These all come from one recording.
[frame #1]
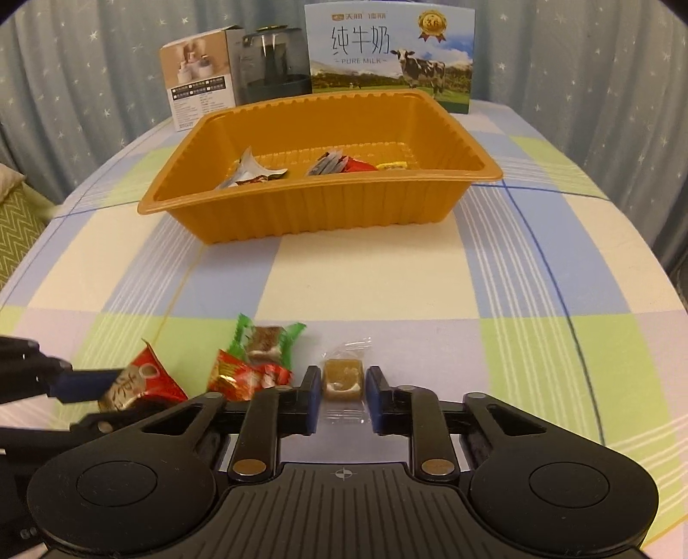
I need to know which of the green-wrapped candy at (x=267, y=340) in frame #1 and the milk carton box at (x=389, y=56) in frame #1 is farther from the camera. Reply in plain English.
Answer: My answer is the milk carton box.
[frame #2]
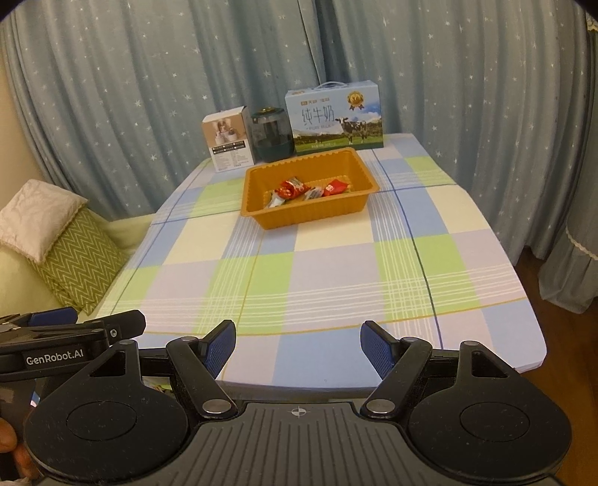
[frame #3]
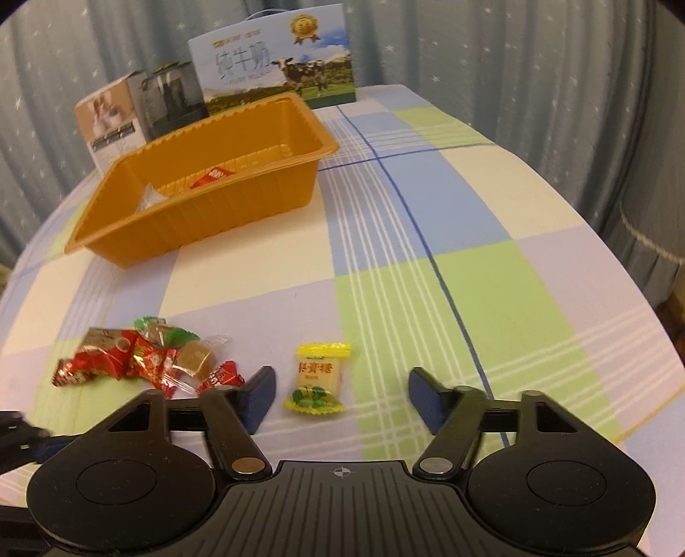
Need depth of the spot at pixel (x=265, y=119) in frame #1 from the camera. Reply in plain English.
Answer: 32.8cm or so.
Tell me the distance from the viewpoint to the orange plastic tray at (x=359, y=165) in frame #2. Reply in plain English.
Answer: 58.0cm or so.
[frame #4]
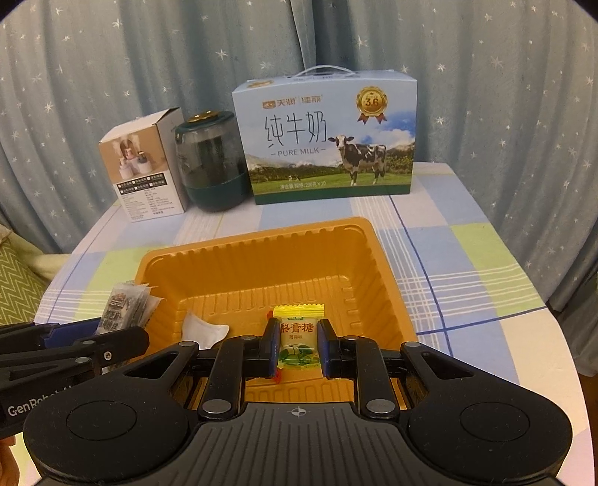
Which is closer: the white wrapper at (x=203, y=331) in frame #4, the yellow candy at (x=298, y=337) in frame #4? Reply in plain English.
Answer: The yellow candy sits closer.
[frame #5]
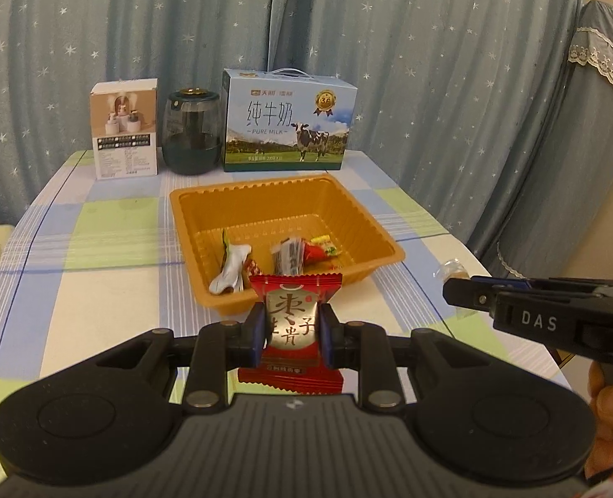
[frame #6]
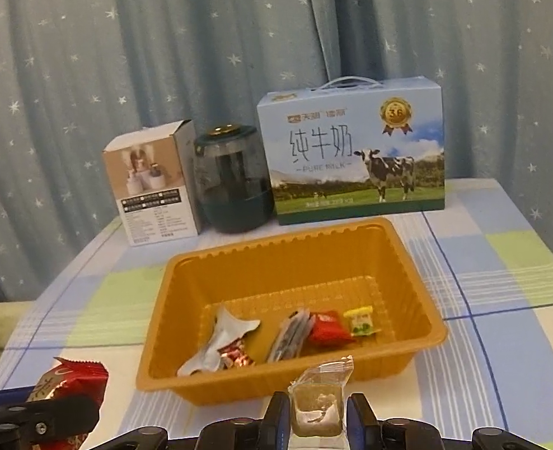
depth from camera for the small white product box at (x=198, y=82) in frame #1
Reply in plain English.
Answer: I'd estimate 43.4cm.
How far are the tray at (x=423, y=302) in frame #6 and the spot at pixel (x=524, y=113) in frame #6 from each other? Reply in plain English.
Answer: Straight line: 61.1cm.
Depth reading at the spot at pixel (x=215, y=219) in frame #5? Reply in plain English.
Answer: About 45.3cm.
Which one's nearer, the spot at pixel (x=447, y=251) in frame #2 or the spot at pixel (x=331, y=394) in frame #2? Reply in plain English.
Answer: Looks like the spot at pixel (x=331, y=394) in frame #2.
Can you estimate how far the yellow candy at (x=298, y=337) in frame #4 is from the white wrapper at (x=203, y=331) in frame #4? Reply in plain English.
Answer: My estimate is 19.4cm.
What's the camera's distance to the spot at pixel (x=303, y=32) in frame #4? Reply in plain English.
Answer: I'd estimate 39.1cm.
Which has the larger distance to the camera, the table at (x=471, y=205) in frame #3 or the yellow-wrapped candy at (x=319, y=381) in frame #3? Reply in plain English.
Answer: I'd go with the table.
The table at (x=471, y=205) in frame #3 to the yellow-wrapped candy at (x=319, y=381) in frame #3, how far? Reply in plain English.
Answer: approx 20.7cm
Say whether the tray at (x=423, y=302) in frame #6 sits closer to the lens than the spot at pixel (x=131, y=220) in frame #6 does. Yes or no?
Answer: Yes.
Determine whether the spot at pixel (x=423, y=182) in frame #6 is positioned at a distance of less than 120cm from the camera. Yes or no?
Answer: Yes.
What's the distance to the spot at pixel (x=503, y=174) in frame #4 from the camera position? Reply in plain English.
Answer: It's 57.8cm away.
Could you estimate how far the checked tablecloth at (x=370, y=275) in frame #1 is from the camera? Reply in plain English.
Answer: 22.4cm, roughly.
